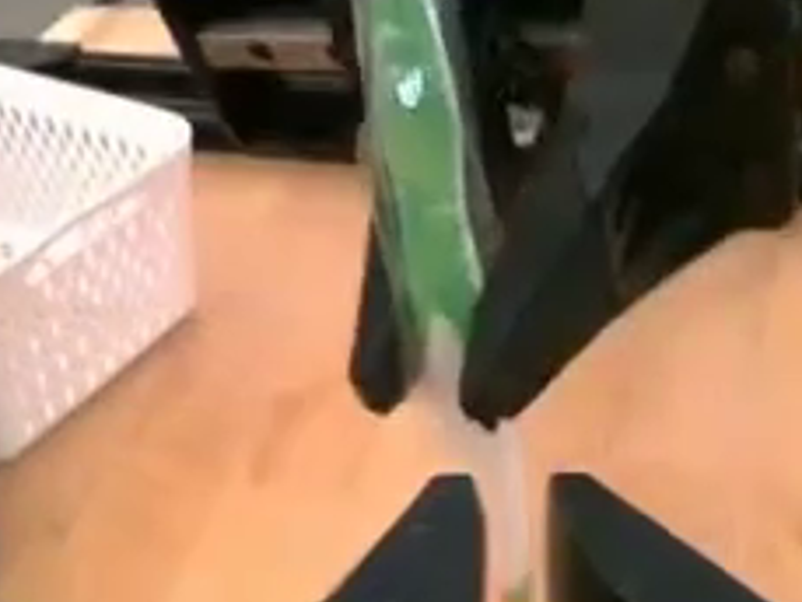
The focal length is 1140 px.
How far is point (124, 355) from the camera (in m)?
0.460
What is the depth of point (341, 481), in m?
0.413
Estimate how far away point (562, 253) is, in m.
0.164
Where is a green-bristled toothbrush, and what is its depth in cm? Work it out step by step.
Position in the image: (432, 197)
Edges: (373, 154), (468, 131)
Size in pixels = sqrt((468 - 373)^2 + (154 - 131)^2) = 98 px
True size ≈ 1.3 cm
Distance from the camera = focal length * true size / size in pixels = 1140 * 1.3 / 98 = 15.1 cm
